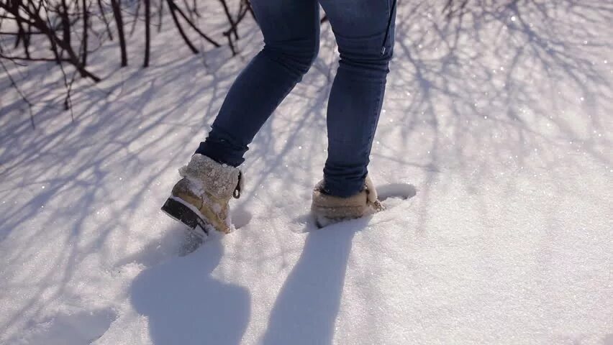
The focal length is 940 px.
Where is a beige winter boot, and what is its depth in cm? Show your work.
Position in the image: (204, 195)
Opposite edges: (189, 226), (220, 164)
Size in pixels = √((220 − 189)² + (226 − 164)²) = 69 px
Actual size ≈ 16.5 cm
Distance from the camera = focal length × actual size / size in pixels = 940 × 16.5 / 69 = 224.8 cm
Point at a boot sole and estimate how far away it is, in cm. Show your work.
Position in the image: (187, 217)
Opposite edges: (165, 202), (208, 232)
Size in pixels = √((208 − 165)² + (232 − 202)²) = 52 px
Actual size ≈ 12.3 cm
Distance from the camera = focal length × actual size / size in pixels = 940 × 12.3 / 52 = 222.3 cm
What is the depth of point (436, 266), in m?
2.094
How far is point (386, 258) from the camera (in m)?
2.134
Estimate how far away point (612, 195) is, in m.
2.261
